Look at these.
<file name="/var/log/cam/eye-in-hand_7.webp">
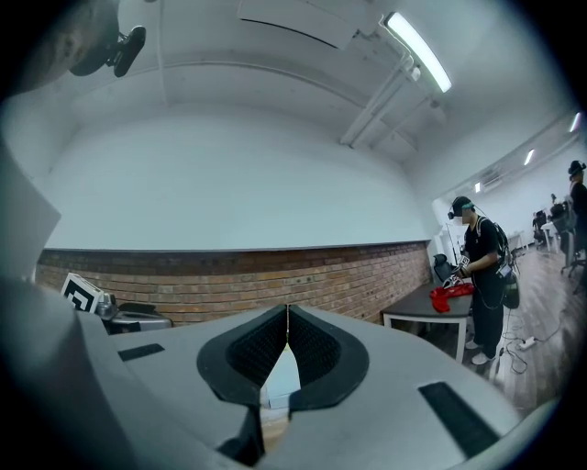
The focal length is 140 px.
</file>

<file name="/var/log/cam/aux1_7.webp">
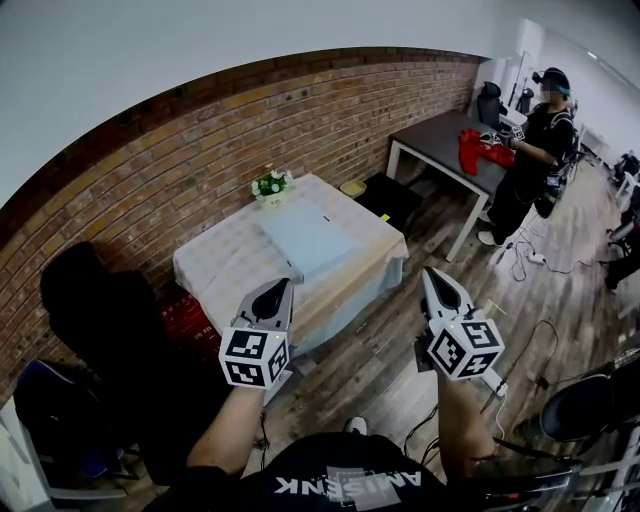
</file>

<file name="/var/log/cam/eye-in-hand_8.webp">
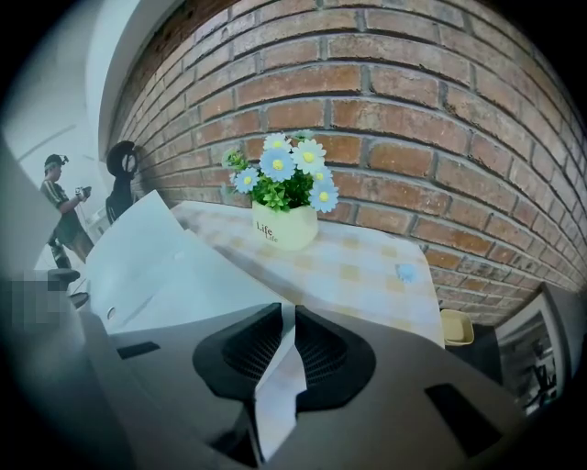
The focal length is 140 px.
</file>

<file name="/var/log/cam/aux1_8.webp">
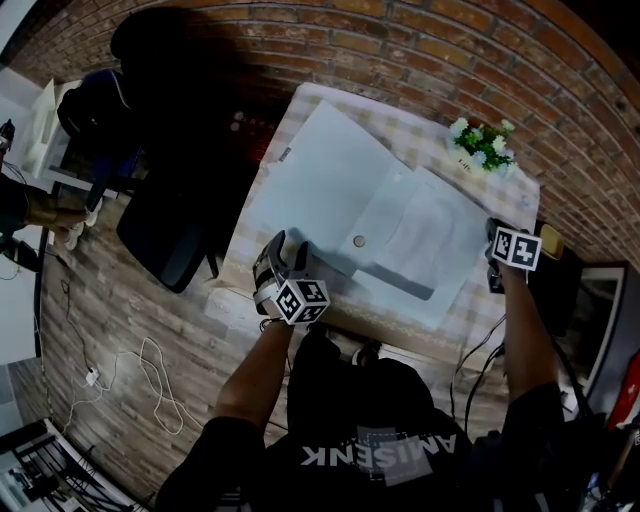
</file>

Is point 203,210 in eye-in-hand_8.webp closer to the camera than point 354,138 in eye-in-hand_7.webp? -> Yes
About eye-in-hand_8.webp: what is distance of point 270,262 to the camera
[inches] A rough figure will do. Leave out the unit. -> 9
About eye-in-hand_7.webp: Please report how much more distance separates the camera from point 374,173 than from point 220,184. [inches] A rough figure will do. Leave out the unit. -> 31
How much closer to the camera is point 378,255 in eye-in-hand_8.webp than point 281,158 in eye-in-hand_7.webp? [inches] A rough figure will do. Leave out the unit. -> 35
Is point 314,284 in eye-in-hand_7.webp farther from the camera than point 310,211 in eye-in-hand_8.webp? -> Yes
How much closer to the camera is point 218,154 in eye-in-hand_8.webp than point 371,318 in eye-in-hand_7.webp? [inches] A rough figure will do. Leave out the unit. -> 32
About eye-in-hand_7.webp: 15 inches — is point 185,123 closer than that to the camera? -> No
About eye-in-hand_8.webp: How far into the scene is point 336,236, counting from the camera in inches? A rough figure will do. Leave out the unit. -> 10
